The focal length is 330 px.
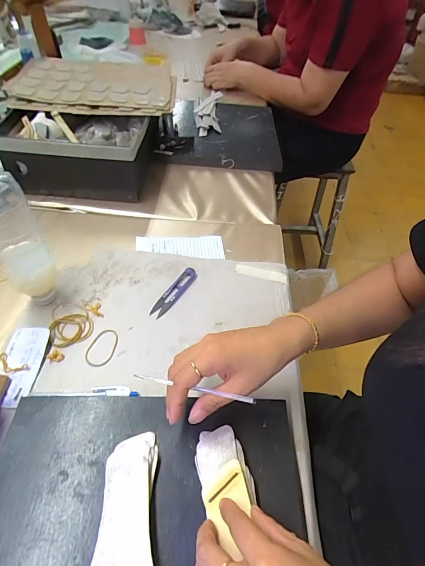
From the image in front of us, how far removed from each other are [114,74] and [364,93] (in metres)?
0.71

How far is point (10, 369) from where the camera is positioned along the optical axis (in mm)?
418

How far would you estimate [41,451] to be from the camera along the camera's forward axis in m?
0.34

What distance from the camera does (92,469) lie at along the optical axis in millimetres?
335

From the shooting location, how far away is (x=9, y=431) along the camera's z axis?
353mm

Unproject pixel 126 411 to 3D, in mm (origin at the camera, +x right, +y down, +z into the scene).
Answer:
(-97, 144, 373)

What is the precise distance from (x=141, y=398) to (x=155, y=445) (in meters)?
0.05

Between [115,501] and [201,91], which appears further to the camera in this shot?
[201,91]

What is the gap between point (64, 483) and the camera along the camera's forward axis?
0.33m

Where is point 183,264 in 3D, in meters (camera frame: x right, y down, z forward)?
(-0.048, -0.030, 0.546)

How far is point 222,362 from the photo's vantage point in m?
0.31

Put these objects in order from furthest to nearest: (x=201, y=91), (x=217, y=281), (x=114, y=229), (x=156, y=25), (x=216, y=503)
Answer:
1. (x=156, y=25)
2. (x=201, y=91)
3. (x=114, y=229)
4. (x=217, y=281)
5. (x=216, y=503)

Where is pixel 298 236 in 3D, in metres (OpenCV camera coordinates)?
(0.413, -0.224, 1.593)

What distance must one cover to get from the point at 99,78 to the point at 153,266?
1.544 ft

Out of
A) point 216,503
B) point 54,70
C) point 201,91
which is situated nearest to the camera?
point 216,503

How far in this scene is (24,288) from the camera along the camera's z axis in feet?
1.43

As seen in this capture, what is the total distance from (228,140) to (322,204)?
98.1 cm

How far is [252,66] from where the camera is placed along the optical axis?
100.9 cm

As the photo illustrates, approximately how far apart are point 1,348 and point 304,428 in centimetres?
40.0

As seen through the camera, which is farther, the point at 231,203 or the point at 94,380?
the point at 231,203

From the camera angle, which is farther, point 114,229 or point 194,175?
point 194,175

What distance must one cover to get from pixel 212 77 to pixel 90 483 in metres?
1.07

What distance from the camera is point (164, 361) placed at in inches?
17.27
